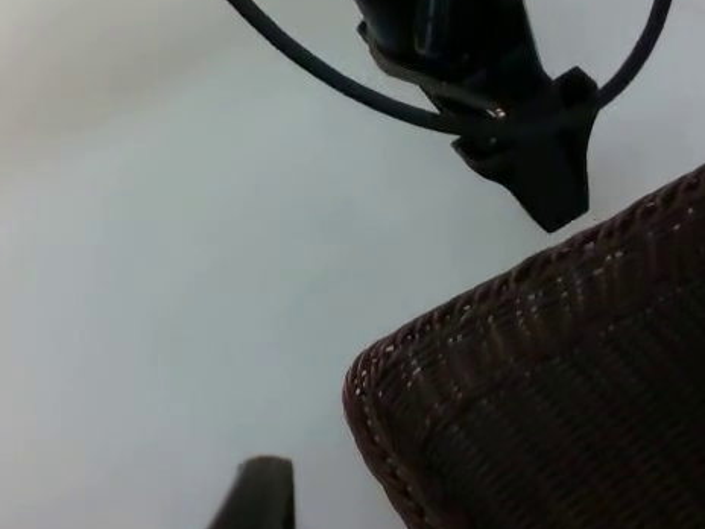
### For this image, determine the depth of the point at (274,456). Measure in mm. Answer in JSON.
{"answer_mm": 515}

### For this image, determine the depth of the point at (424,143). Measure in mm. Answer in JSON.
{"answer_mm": 621}

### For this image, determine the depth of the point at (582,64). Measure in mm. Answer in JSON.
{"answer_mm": 649}

